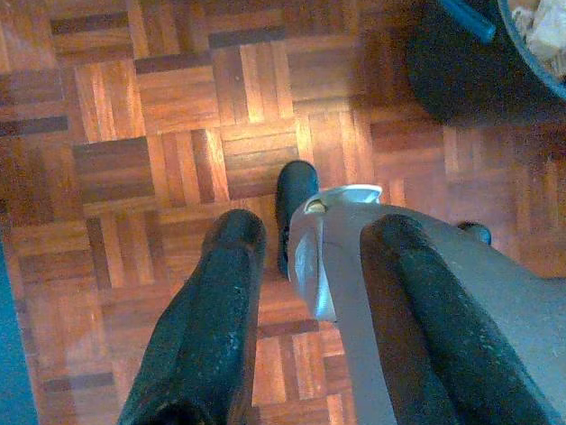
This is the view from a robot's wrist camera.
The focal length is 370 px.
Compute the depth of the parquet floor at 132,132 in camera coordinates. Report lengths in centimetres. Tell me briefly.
61.8 centimeters or so.

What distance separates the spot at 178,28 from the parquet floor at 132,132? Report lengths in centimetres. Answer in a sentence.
The distance is about 18.5 centimeters.

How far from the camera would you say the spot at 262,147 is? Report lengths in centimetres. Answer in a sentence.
It's about 62.9 centimeters away.

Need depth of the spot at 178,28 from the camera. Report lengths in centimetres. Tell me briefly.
Close to 59.5 centimeters.

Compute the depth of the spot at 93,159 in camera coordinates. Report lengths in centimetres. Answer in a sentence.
Its depth is about 61.9 centimeters.

